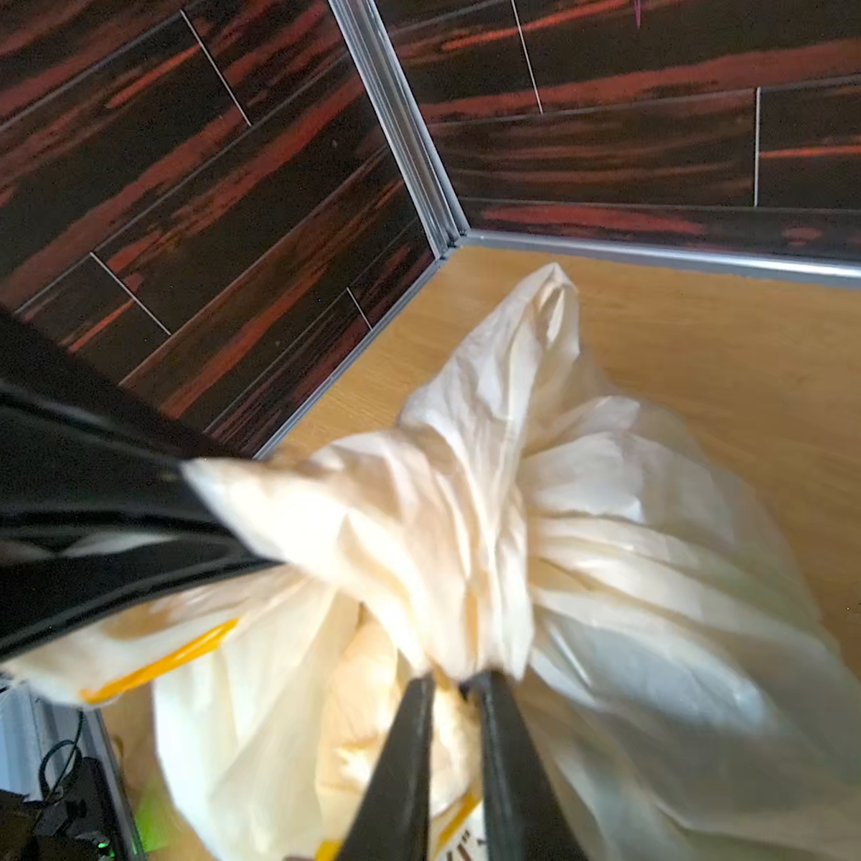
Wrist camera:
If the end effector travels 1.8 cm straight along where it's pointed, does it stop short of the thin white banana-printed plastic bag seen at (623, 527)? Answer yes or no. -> yes
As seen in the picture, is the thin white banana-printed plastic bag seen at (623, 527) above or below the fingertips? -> above
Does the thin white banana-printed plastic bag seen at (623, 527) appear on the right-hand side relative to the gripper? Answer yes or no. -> yes
